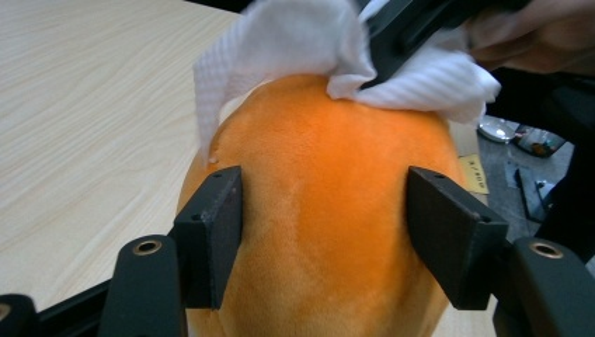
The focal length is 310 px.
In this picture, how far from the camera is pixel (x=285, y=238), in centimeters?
around 8.3 cm
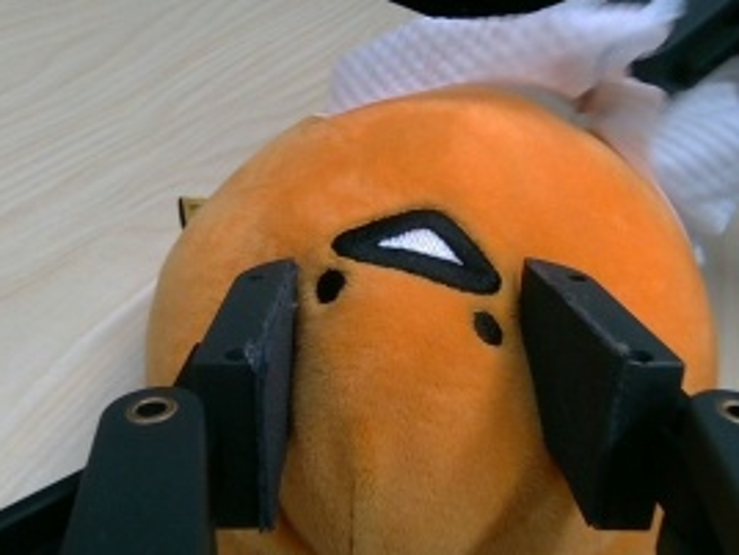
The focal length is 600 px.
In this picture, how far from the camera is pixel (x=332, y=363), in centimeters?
around 8.9 cm
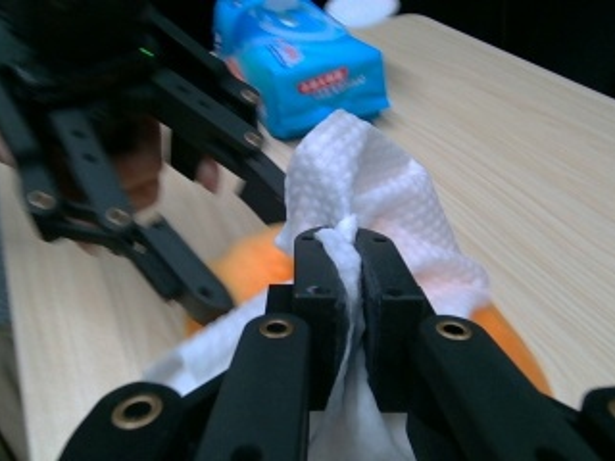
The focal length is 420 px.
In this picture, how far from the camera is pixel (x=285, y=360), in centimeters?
around 6.2 cm
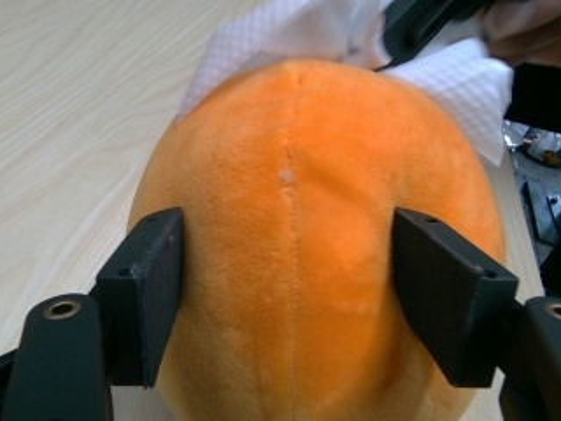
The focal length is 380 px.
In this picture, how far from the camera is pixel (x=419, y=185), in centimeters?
around 9.6 cm
